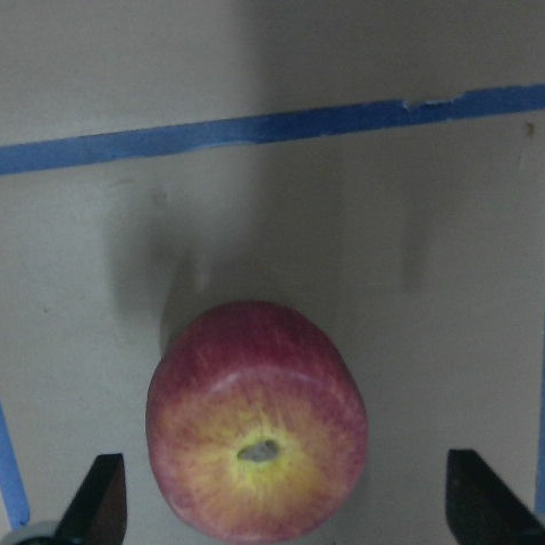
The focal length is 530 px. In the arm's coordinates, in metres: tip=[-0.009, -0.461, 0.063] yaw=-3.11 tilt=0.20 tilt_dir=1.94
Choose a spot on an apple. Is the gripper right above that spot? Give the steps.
Apple: pixel (257, 419)
Going straight down, the gripper lands at: (282, 462)
Error right in the picture ~ -0.008 m
Error up in the picture ~ 0.015 m
Picture right, in the arm's axes = (cos(yaw), sin(yaw)) = (cos(-3.11), sin(-3.11)) = (-1.000, -0.032)
Picture up, in the arm's axes = (-sin(yaw), cos(yaw)) = (0.032, -1.000)
Move = error right * picture right + error up * picture up = -0.008 * (-1.000, -0.032) + 0.015 * (0.032, -1.000) = (0.008, -0.015) m
Goal = tip + move = (-0.009, -0.461) + (0.008, -0.015) = (-0.001, -0.476) m
Distance to move = sqrt(0.008**2 + (-0.015)**2) = 0.017 m
Lined up (within 0.02 m)? 0.017 < 0.02, so yes
